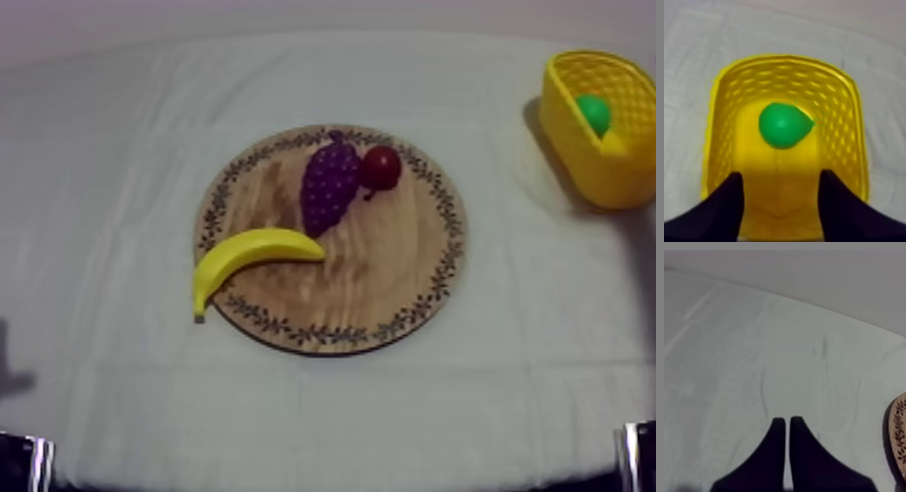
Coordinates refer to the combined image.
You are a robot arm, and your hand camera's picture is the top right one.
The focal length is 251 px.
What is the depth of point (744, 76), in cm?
30.0
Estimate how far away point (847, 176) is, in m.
0.295
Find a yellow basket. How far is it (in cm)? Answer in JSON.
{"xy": [717, 129], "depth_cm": 26.8}
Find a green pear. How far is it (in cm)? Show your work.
Location: (785, 125)
Opposite edges: (764, 108), (800, 141)
Size in pixels = √((800 − 764)² + (141 − 108)²) = 49 px
Physical size ≈ 6.7 cm
Distance = focal length × physical size ÷ size in pixels = 251 × 6.7 ÷ 49 = 34.3 cm
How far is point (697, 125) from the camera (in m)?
0.351
